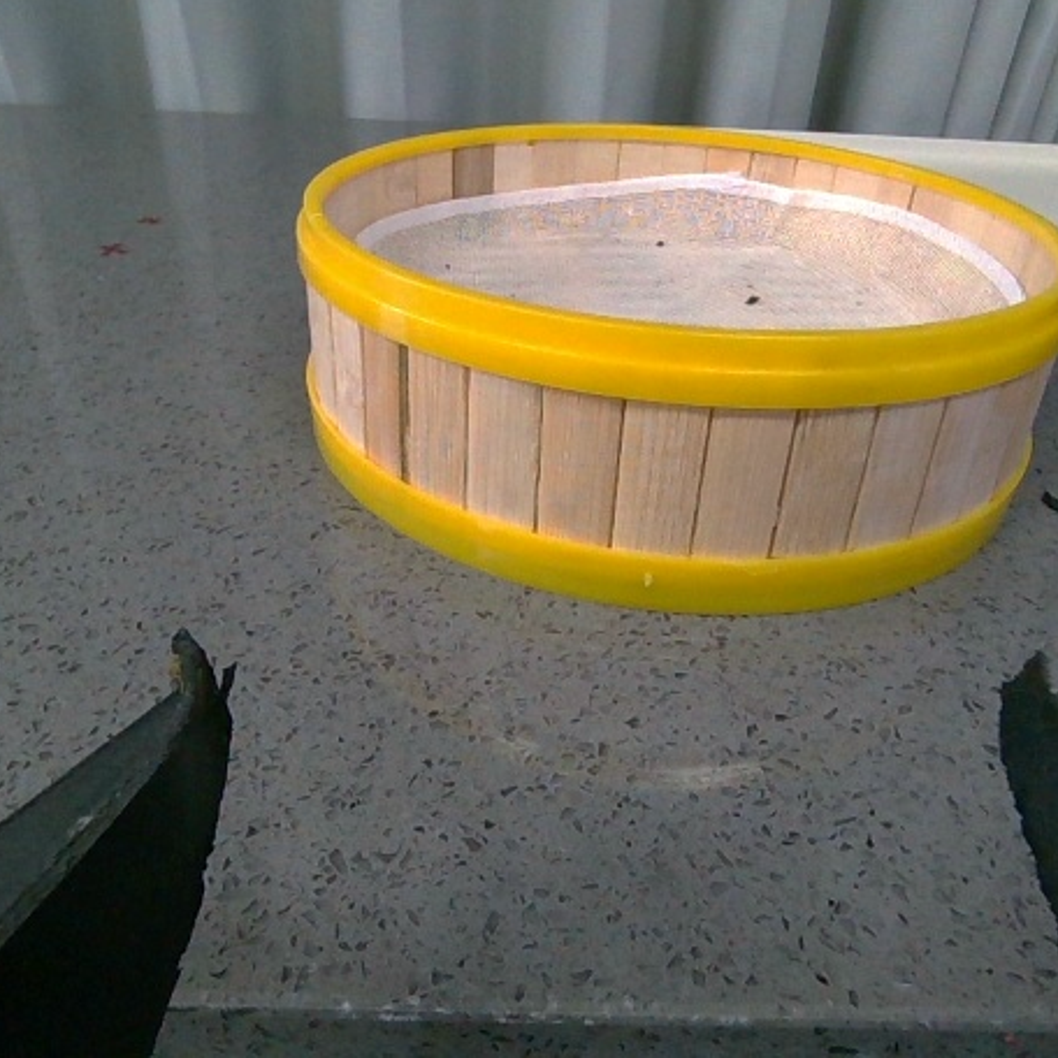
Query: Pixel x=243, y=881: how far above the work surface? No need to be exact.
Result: Approx. 0 inches.
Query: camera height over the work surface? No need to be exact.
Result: Approx. 5 inches.
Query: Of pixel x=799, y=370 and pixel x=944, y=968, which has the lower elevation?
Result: Pixel x=944, y=968.
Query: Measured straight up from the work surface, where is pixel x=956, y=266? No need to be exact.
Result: Approx. 2 inches.
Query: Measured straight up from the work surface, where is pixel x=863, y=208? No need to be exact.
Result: Approx. 2 inches.
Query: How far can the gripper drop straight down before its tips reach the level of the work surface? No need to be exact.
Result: Approx. 2 inches.
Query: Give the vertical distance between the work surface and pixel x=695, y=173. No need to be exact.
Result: Approx. 2 inches.
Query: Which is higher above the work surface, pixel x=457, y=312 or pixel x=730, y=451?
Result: Pixel x=457, y=312.
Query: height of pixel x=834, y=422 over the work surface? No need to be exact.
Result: Approx. 2 inches.
